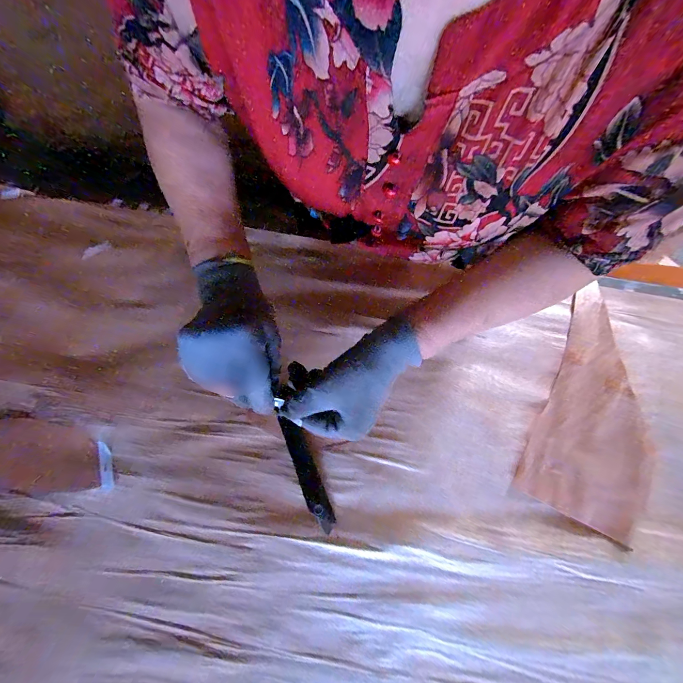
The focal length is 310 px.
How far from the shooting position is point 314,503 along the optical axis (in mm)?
349

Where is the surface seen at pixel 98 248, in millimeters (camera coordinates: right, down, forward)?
(-348, -133, 450)

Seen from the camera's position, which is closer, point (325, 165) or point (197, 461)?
point (325, 165)

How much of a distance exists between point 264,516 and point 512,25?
17.03 inches

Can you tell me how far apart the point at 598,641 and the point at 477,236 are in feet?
1.461

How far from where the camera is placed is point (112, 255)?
1.496ft

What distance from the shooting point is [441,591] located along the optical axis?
0.349m

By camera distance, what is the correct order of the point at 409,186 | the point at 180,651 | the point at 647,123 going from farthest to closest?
the point at 180,651
the point at 409,186
the point at 647,123

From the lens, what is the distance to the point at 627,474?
36.8 cm

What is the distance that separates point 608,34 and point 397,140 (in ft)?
0.342

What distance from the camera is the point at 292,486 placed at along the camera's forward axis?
0.356 metres

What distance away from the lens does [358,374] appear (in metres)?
0.244

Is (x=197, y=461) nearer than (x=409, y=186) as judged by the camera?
No

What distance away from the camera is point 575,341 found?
412 millimetres

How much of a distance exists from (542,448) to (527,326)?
0.153 m

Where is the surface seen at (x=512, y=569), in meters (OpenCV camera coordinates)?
(0.192, 0.256, 0.351)

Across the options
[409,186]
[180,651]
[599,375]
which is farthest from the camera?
[599,375]

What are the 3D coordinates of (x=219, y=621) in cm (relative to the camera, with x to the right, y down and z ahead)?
(-13.0, 30.0, 33.5)

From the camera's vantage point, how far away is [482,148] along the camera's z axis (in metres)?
0.191

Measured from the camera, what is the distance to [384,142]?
8.18 inches

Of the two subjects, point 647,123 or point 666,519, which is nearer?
point 647,123

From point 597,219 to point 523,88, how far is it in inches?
4.73
